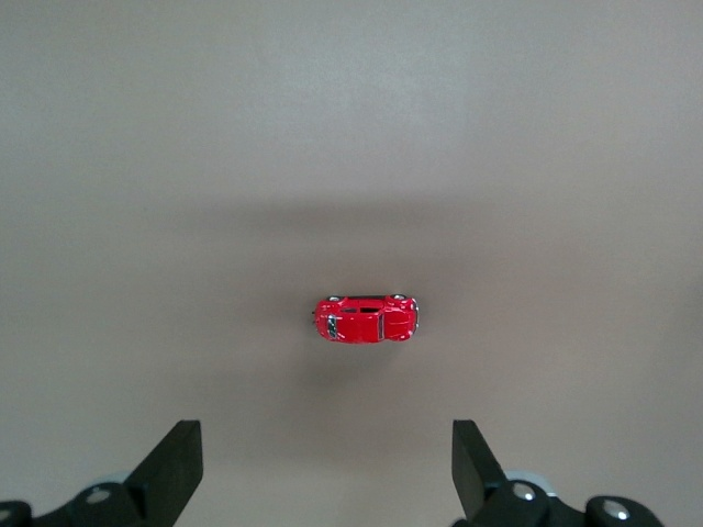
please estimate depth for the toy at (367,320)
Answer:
~40.7 cm
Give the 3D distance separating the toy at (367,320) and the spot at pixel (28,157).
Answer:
~36.9 cm
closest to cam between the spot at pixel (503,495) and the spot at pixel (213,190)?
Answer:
The spot at pixel (503,495)
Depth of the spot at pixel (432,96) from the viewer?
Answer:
~39.7 cm
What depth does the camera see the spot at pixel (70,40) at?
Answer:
~38.3 cm
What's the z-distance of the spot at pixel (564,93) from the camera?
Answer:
~39.6 cm
